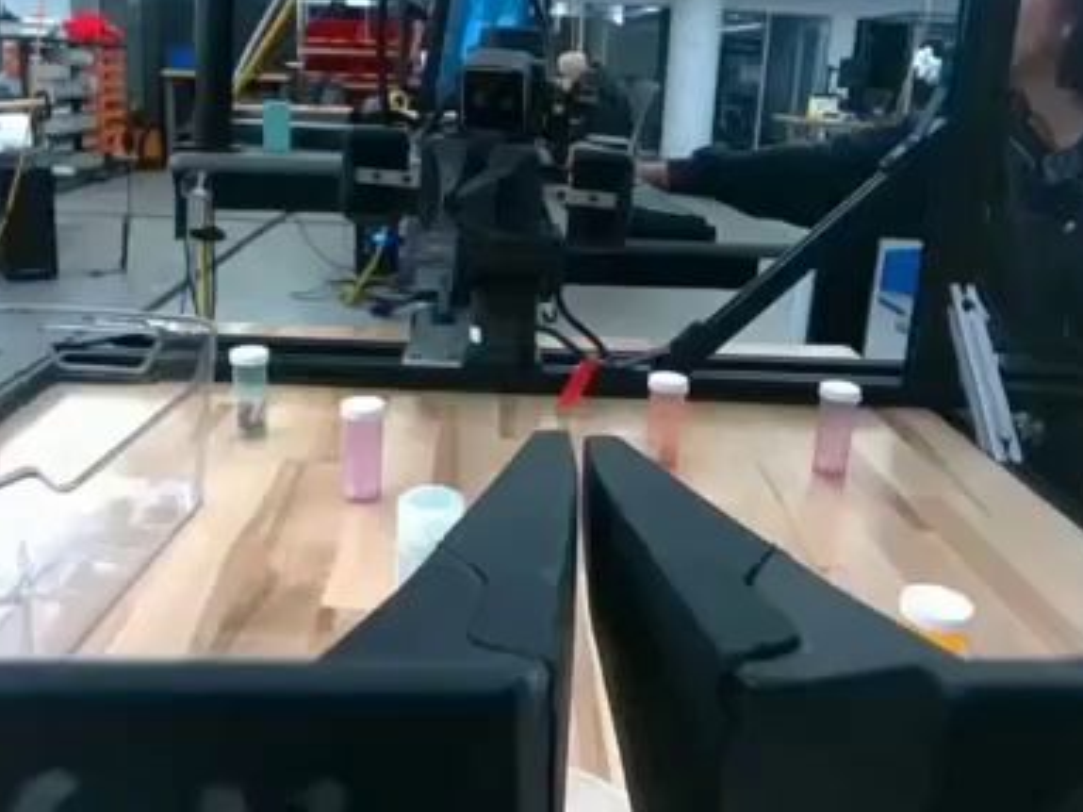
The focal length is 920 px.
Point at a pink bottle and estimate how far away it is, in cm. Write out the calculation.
Pixel: (360, 473)
Edge pixels: (363, 397), (363, 502)
Size in the image = 502 − 397 = 105 px
Real size ≈ 5.0 cm
Depth = focal length × real size ÷ size in the image = 920 × 5.0 ÷ 105 = 43.8 cm
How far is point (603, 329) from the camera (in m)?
0.649
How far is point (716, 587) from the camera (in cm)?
6.8
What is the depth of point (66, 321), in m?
0.614
